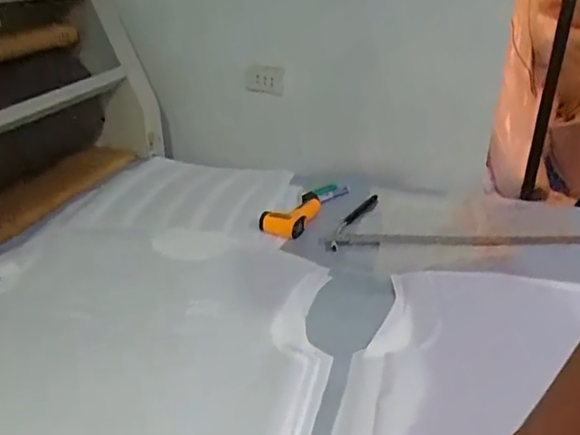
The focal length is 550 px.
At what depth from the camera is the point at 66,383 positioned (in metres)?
0.777

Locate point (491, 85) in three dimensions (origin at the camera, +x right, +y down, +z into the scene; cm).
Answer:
(49.6, -32.5, 134.0)

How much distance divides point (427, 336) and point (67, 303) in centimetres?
56.8

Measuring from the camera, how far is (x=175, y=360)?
798 millimetres

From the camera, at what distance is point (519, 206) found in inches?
53.04

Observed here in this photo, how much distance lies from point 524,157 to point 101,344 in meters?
2.383

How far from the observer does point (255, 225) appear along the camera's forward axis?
1.138 metres

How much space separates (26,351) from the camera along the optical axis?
807mm

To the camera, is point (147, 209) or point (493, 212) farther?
point (493, 212)

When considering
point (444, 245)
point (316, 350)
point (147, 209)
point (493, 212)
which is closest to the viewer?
point (316, 350)

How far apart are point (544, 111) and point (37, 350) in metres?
2.517

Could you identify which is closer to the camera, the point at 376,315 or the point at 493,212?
the point at 376,315

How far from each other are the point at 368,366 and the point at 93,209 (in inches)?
25.50

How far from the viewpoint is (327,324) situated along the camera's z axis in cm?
86.0

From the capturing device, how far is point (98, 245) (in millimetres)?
1029

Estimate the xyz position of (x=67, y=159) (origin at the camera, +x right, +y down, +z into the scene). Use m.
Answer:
(-0.499, -0.129, 1.225)

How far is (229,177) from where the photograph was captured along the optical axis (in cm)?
128.7

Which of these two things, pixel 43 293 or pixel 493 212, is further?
pixel 493 212

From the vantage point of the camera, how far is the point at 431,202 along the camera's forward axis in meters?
1.292

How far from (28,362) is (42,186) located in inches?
22.05

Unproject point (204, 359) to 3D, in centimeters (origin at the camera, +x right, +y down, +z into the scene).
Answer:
(-12.4, 20.8, 79.5)

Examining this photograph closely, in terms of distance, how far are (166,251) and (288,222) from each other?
0.793 ft

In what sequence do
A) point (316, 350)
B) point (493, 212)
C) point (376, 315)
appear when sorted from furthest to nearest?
point (493, 212)
point (376, 315)
point (316, 350)
